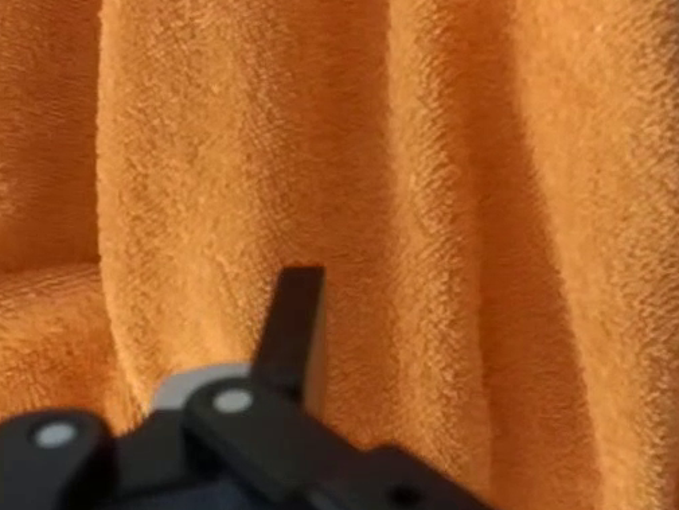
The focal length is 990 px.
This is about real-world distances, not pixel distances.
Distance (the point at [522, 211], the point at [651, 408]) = 5.8 cm.
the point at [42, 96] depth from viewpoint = 27.7 cm.
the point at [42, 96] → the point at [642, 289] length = 16.9 cm.
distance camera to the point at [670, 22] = 21.6 cm.
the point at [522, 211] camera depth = 25.2 cm.
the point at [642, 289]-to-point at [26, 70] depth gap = 4.1 cm.
